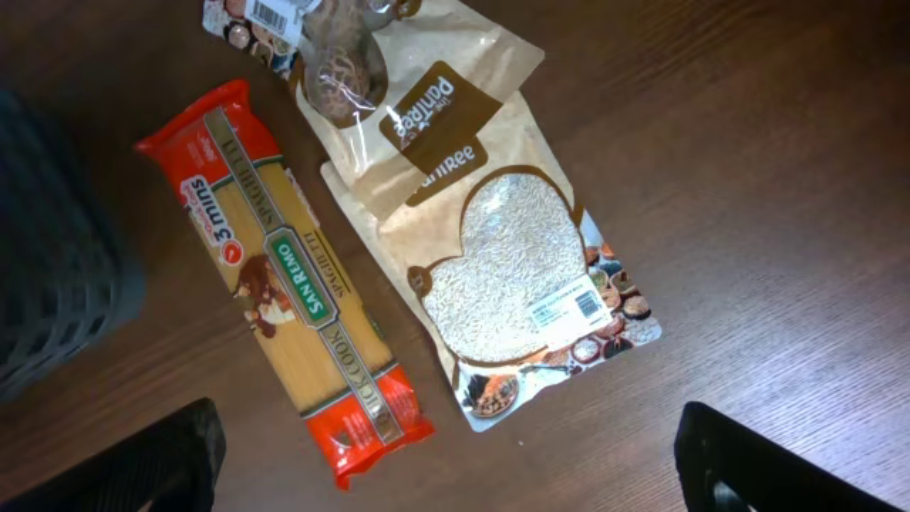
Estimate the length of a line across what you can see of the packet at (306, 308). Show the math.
Real size ≈ 29.8 cm
Edges: (187, 108), (390, 449)
Size in pixels = sqrt((390 - 187)^2 + (449 - 108)^2) = 397 px
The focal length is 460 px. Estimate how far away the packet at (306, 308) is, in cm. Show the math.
Depth = focal length * real size / size in pixels = 460 * 29.8 / 397 = 34.5 cm
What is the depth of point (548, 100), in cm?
34.4
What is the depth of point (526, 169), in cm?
33.8
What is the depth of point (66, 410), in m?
0.40
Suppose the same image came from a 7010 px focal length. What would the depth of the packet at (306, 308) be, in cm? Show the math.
Depth = focal length * real size / size in pixels = 7010 * 29.8 / 397 = 526.2 cm
